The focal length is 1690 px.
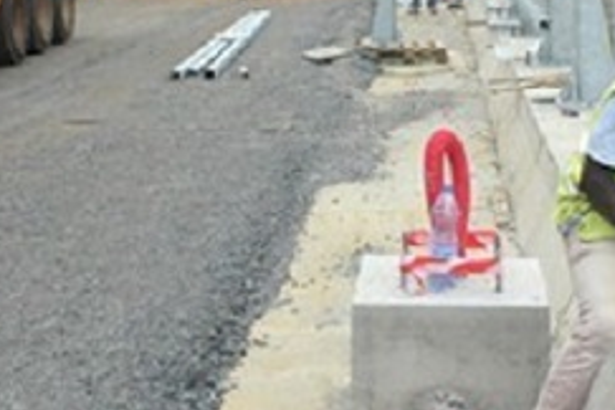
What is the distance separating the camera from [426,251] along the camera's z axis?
660 centimetres

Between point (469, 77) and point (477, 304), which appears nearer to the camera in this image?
point (477, 304)

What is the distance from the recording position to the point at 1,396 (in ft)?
21.8

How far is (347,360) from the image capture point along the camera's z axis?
7263 millimetres

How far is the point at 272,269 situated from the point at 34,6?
480 inches

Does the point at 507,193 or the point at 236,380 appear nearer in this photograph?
the point at 236,380

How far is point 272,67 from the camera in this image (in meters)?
18.3

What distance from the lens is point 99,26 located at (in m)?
25.5

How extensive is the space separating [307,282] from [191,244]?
0.91 m

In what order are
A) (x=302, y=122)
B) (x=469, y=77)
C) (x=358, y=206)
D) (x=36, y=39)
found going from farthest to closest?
(x=36, y=39)
(x=469, y=77)
(x=302, y=122)
(x=358, y=206)

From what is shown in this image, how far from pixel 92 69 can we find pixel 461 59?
4.07 m

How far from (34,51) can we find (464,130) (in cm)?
840

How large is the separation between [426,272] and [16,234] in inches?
149

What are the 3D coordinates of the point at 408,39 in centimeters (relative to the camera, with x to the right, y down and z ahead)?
(124, -204, 2083)

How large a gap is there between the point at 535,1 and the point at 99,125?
12.6 feet

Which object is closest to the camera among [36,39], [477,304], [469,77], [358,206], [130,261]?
[477,304]

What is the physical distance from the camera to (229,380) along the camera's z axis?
7.04 meters

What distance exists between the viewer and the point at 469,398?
20.7ft

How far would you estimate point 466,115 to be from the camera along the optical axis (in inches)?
567

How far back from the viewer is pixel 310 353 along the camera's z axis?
742 centimetres

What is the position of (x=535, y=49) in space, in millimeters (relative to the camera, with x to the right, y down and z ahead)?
(1844, -1260, 13628)

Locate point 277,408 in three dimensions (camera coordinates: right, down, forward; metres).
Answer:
(-0.11, 0.79, 6.68)

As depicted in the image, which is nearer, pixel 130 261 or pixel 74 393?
pixel 74 393
